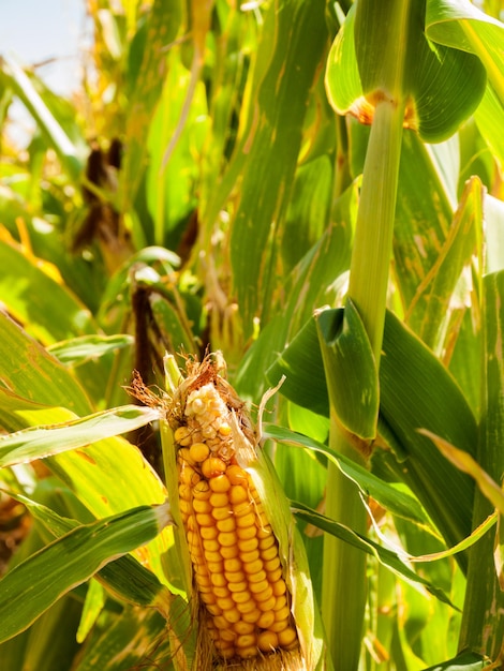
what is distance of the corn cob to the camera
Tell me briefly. It's about 57.1 centimeters away.
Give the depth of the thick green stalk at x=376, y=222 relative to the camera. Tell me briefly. I'd say 64.2 centimeters.
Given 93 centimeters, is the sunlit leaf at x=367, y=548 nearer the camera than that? yes
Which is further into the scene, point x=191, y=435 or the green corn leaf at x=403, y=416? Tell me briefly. Farther: the green corn leaf at x=403, y=416
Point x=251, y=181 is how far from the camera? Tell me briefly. Estimated at 87.6 centimeters.
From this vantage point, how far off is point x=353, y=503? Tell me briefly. Estimated at 66.4 centimeters.
